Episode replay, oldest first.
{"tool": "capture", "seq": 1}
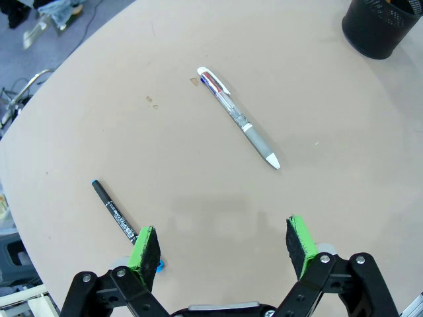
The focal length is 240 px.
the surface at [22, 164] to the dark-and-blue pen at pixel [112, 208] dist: 8.1 in
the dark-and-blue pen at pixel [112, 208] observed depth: 10.2 in
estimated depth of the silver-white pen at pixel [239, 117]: 9.7 in
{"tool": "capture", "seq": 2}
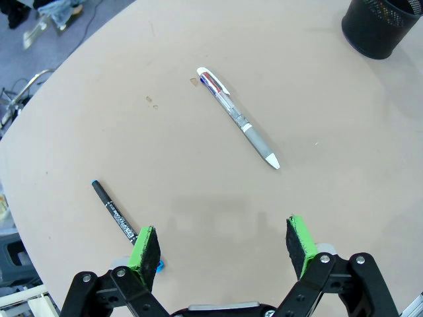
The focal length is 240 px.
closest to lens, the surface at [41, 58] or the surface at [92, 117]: The surface at [92, 117]
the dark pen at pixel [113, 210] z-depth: 10.1 in
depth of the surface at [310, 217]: 9.1 in
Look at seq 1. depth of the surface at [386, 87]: 8.9 in
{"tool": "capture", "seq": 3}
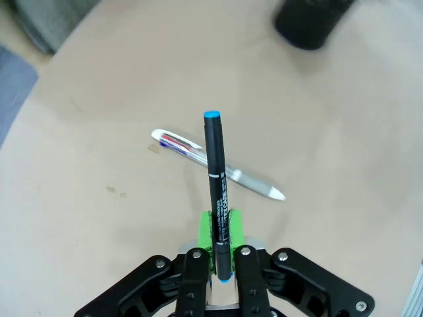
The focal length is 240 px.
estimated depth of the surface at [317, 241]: 8.8 in
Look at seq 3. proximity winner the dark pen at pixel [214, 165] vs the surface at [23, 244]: The dark pen at pixel [214, 165]
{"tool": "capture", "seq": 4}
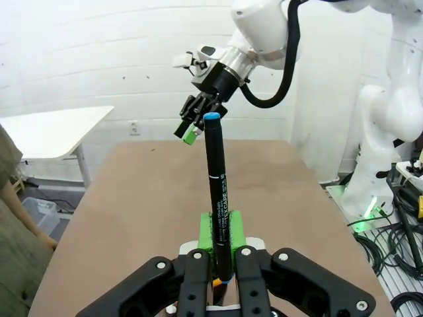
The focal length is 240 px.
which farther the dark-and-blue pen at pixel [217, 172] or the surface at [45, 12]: The surface at [45, 12]
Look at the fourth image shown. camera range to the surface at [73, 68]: 58.5 in
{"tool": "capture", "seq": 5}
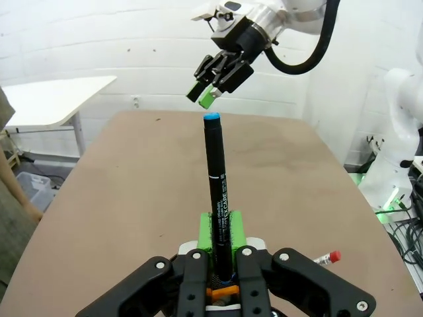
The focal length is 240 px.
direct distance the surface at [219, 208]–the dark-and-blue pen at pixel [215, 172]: 0.8 in
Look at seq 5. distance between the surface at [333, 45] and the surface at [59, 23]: 76.1 in
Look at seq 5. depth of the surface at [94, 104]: 64.7 in
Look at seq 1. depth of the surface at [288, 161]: 9.5 in
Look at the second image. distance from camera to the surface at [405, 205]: 8.2 in
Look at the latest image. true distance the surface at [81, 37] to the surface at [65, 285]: 66.2 in
